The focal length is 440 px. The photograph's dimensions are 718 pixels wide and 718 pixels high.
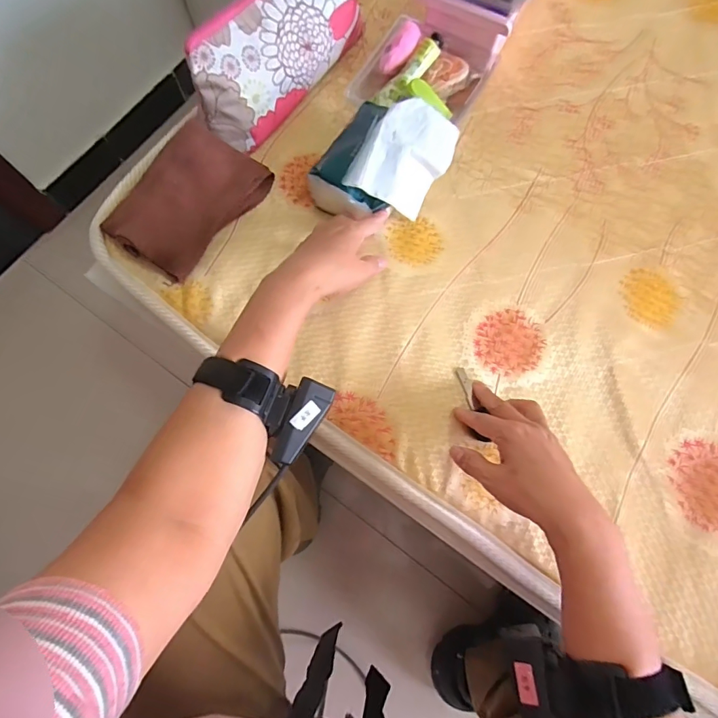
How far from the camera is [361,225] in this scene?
414 mm

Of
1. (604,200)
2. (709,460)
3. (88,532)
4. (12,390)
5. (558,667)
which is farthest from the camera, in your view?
(12,390)

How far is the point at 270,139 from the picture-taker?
520mm

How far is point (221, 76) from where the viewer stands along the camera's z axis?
17.26 inches

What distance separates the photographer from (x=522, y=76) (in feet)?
1.806

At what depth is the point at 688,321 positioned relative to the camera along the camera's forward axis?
0.465m

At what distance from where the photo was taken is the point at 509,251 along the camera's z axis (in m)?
0.482

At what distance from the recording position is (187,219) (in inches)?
18.17

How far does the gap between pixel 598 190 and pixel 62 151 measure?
0.977 metres

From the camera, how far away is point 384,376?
43.9 centimetres

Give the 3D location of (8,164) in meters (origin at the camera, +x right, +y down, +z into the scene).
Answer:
(-0.659, -0.365, 0.836)

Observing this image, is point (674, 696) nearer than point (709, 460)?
Yes

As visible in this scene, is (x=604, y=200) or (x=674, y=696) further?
(x=604, y=200)

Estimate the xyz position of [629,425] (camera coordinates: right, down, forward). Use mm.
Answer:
(266, 65, 437)

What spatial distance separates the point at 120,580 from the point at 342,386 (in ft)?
0.792

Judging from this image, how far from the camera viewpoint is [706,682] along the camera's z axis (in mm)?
365

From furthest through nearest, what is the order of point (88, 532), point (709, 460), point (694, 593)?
point (709, 460)
point (694, 593)
point (88, 532)

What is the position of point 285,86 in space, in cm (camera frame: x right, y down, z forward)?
(-8.0, -30.0, 48.9)

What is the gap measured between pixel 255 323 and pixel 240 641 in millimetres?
262

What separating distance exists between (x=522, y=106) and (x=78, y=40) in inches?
32.55

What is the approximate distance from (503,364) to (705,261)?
0.257 metres

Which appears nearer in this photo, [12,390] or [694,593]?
[694,593]

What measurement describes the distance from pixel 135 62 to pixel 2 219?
43.7 centimetres
